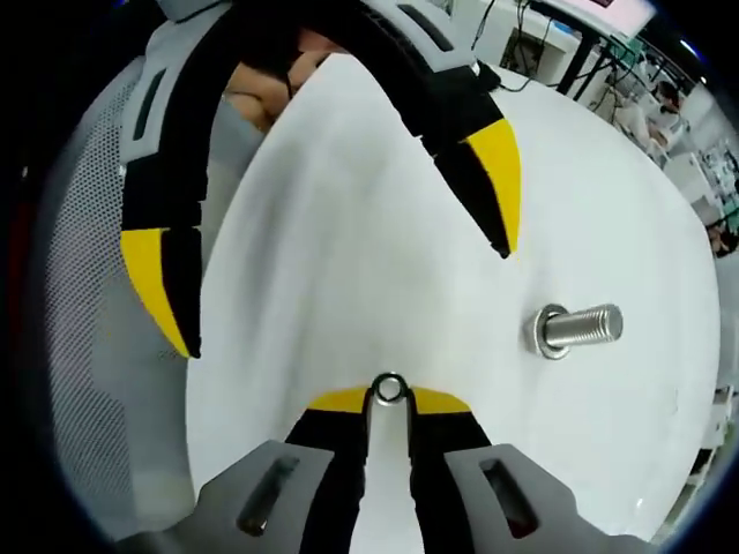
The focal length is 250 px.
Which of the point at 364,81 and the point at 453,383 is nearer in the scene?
the point at 453,383

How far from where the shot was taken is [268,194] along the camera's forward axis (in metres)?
0.165

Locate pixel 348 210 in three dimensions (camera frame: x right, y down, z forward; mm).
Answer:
(-20, -48, 159)

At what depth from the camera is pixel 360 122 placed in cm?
18.2

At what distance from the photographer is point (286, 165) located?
0.171 m

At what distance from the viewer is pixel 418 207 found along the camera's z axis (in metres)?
0.159

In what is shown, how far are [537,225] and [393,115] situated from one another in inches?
6.11

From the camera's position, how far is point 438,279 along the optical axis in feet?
0.480

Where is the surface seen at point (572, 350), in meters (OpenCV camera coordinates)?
(0.141, 0.049, 0.132)

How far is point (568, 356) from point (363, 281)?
15.6cm

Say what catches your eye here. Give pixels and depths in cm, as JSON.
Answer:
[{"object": "small metal washer", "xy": [390, 388], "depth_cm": 12.7}, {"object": "bolt", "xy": [573, 327], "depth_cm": 9.4}]

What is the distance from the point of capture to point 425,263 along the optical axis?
0.149 meters

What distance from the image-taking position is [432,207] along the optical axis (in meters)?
0.159

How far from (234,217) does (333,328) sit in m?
0.115

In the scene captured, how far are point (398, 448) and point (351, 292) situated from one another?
10.0 centimetres

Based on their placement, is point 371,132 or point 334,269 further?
point 371,132

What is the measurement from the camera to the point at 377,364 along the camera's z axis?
5.30 inches

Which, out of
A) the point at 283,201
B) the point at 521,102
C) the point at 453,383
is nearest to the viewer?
the point at 453,383
